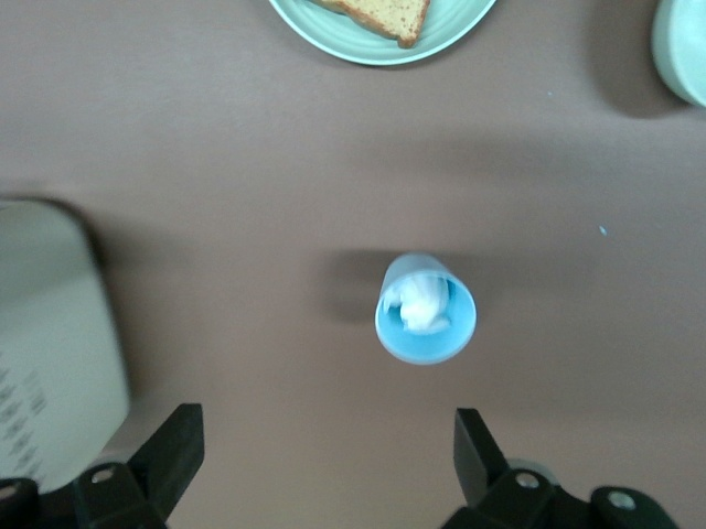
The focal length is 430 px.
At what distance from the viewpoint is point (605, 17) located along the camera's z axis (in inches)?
13.01

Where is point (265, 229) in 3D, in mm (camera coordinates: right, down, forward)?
(-84, -36, 394)

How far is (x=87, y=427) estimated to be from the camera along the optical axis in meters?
0.373

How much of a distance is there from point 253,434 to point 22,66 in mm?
405

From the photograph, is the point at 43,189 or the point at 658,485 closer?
the point at 43,189

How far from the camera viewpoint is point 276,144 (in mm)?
368

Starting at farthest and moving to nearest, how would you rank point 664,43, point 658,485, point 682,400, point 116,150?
point 658,485, point 682,400, point 116,150, point 664,43

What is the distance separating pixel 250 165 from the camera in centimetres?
37.4

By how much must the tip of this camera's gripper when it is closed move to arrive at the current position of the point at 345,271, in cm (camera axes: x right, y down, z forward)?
(0.0, -6.0, 24.2)

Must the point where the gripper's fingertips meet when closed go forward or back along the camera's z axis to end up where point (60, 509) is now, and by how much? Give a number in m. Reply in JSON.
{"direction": "back", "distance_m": 0.065}

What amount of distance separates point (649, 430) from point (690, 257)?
198mm

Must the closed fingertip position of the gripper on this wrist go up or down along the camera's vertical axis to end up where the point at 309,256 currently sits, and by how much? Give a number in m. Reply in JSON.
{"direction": "up", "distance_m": 0.074}

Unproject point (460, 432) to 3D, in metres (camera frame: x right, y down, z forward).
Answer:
(0.035, 0.054, 0.141)

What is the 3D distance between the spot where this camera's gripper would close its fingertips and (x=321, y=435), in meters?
0.332

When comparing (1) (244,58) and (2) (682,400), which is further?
(2) (682,400)

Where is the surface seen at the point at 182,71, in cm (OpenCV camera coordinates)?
(-14.3, -16.3, 34.9)

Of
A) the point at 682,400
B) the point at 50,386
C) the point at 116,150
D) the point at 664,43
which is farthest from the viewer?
the point at 682,400

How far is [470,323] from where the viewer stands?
13.24 inches

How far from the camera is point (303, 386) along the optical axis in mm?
450

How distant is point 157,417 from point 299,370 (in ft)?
0.563

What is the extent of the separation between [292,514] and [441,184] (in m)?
0.423

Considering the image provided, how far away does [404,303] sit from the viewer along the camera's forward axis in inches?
14.59

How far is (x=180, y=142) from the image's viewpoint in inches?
14.50

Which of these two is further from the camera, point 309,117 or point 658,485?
point 658,485

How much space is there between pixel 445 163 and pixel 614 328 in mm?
240

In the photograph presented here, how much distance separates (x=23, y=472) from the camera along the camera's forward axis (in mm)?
304

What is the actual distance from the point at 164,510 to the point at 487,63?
36.2cm
